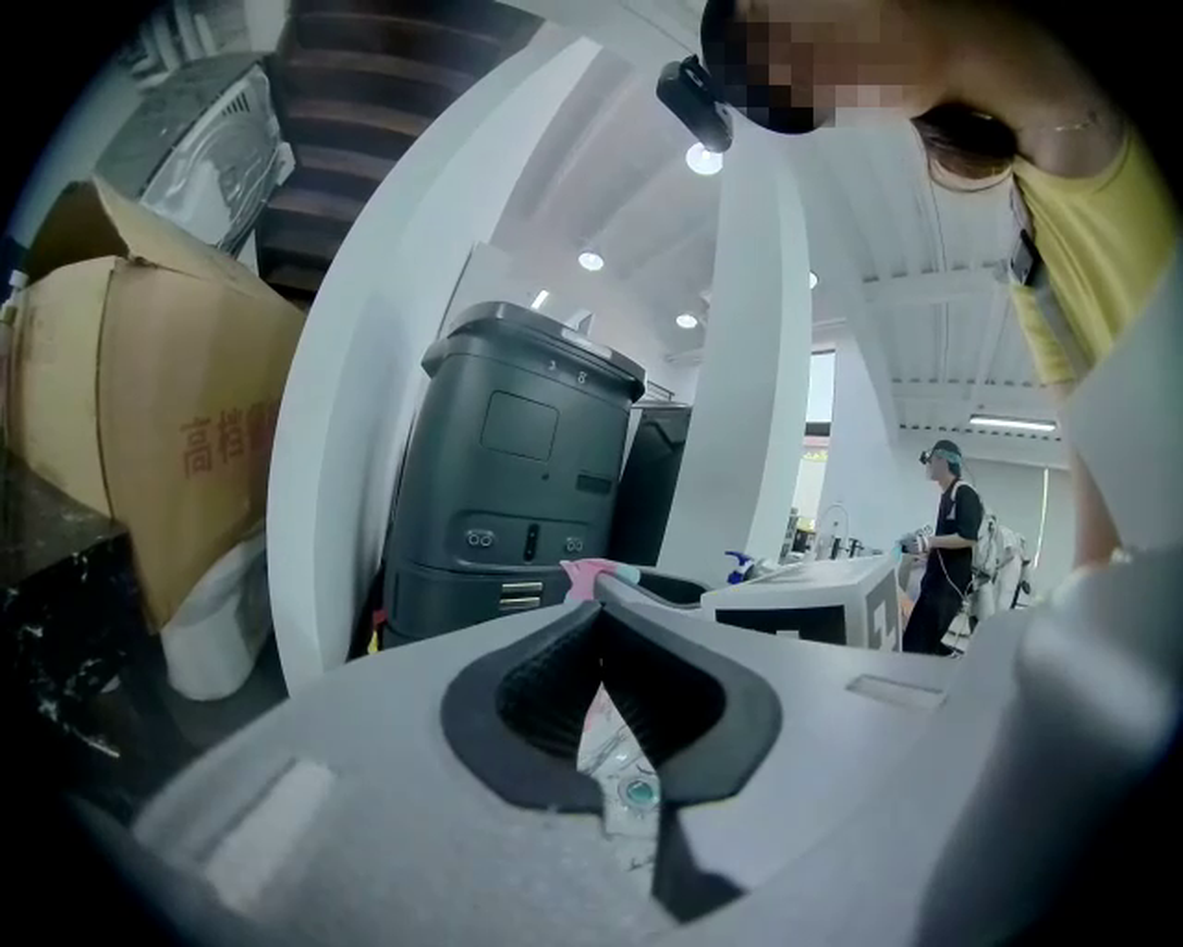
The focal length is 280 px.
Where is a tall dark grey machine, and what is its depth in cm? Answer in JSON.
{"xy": [516, 483], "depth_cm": 58.7}
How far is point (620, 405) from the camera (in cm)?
73.8
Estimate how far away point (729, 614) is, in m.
0.100
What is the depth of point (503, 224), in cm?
443.9
